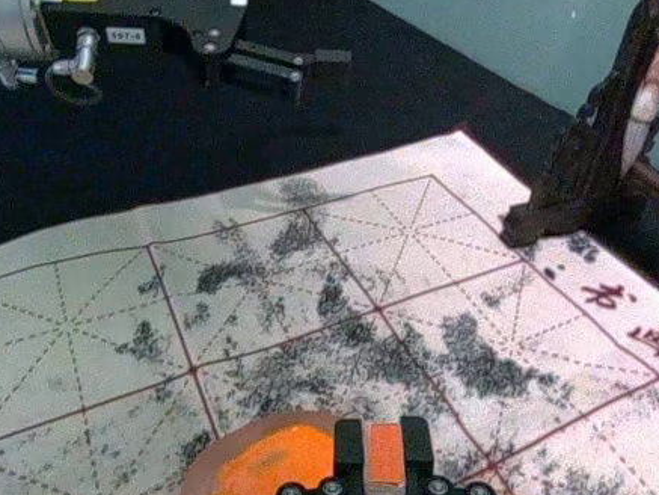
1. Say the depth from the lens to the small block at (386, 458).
152 mm
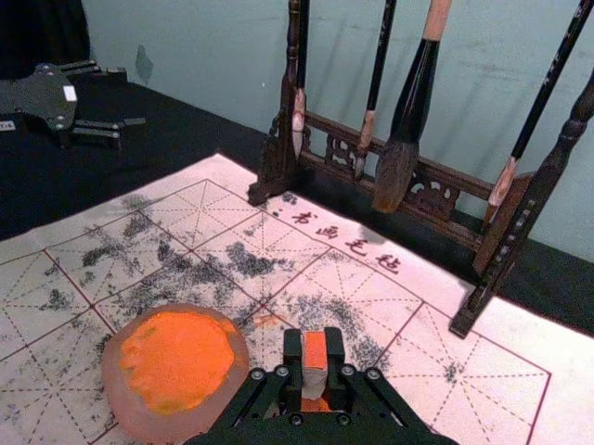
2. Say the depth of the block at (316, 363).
148 mm
